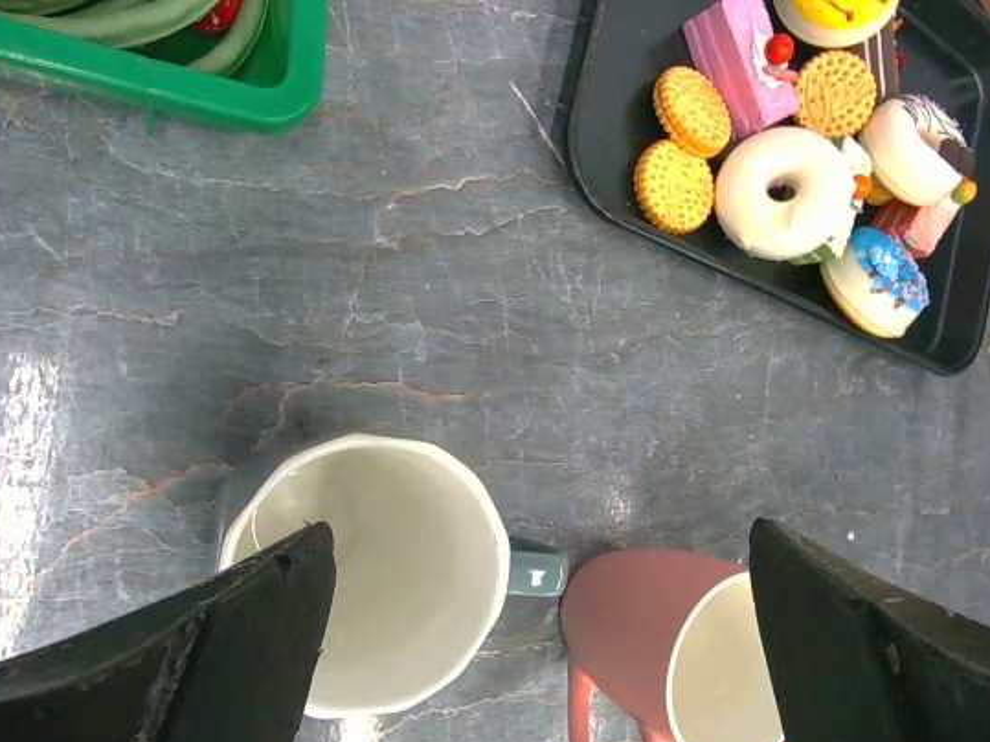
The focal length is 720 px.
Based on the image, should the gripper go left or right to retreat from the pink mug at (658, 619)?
Left
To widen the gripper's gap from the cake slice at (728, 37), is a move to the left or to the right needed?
Left
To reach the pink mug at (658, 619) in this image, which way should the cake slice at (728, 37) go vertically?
Down
